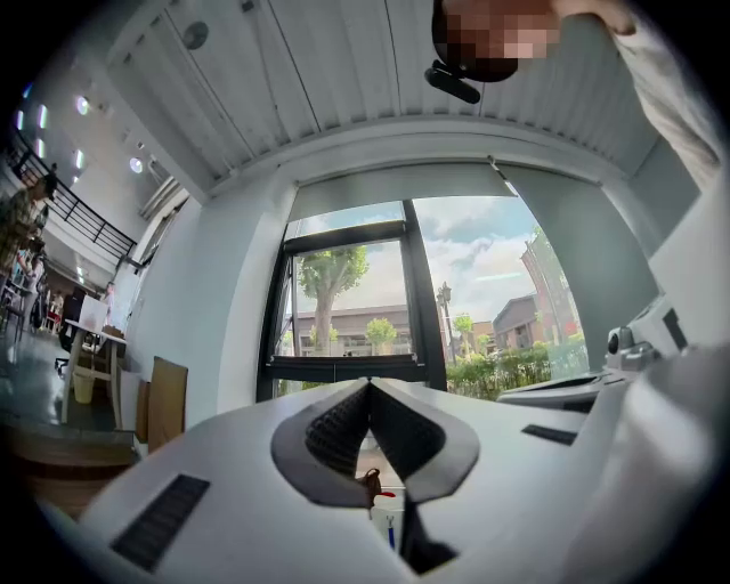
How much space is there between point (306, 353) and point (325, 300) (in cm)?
32.2

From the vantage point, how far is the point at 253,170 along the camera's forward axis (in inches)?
48.53

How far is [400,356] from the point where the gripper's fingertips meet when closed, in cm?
68.2

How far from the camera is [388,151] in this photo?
1.12 metres

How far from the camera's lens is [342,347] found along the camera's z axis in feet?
2.88

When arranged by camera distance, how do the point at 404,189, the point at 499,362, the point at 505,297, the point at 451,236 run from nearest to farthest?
the point at 499,362
the point at 505,297
the point at 451,236
the point at 404,189

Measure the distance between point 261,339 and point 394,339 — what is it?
0.72 m

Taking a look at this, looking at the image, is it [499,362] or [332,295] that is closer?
[499,362]

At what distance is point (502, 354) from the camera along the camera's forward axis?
684 millimetres

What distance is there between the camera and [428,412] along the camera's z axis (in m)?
0.06

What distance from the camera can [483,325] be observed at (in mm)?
750

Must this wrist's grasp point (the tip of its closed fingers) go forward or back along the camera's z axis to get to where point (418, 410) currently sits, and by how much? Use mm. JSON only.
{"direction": "back", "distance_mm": 45}

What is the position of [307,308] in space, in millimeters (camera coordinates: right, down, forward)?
(-354, 91, 1010)

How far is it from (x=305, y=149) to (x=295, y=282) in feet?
3.71

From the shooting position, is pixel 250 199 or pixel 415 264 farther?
pixel 250 199

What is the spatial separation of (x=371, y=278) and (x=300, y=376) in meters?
0.65

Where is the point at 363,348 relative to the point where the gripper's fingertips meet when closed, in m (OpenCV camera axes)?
(-0.021, 0.226, 0.740)

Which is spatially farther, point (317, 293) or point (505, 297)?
point (317, 293)

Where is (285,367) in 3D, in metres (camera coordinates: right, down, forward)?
(-0.418, 0.389, 0.811)

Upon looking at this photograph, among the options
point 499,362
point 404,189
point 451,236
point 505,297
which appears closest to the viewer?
point 499,362

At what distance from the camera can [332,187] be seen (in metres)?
1.22

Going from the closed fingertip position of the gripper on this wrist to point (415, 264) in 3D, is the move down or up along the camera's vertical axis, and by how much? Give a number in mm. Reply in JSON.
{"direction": "up", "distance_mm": 209}

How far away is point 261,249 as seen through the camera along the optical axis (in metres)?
0.93

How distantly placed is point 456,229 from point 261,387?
1.45m

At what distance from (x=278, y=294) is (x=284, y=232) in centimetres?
49.8

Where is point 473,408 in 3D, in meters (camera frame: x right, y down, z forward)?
(0.047, 0.051, 0.060)

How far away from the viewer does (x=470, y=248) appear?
894 mm
